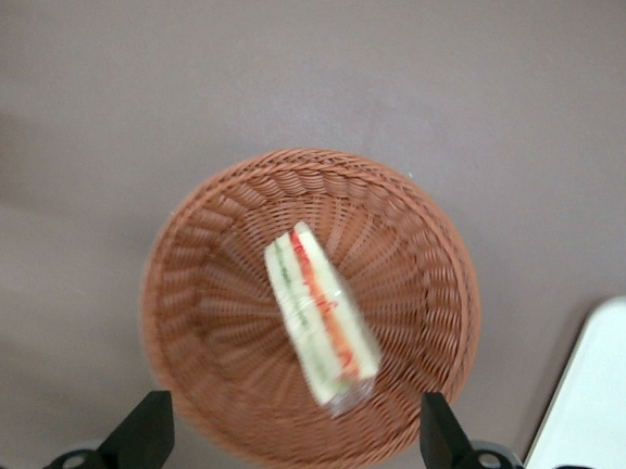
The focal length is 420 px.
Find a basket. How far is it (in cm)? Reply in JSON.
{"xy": [221, 351], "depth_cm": 41.0}
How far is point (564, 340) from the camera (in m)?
0.419
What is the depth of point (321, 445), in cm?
40.0
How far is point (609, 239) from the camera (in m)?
0.401
